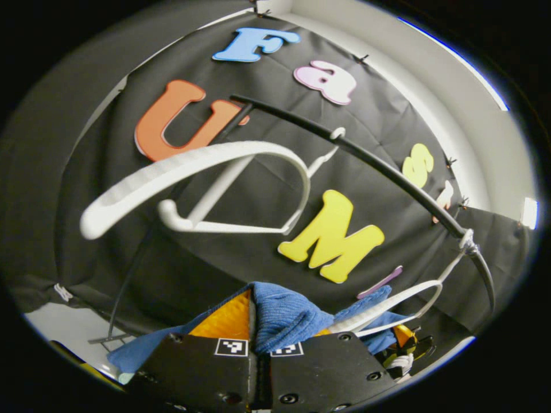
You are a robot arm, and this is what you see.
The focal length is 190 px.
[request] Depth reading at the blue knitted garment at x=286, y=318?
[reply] Around 8.4 cm.
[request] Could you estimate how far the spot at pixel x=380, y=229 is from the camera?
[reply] The spot at pixel x=380, y=229 sits about 61.7 cm away.
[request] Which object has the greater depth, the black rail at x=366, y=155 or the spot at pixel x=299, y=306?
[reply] Looks like the black rail at x=366, y=155.
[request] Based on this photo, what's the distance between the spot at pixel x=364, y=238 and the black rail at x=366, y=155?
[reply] 48.4 cm
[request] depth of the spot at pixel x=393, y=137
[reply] It's roughly 57.1 cm from the lens.
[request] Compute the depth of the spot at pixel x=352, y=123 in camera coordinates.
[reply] Somewhere near 52.9 cm.
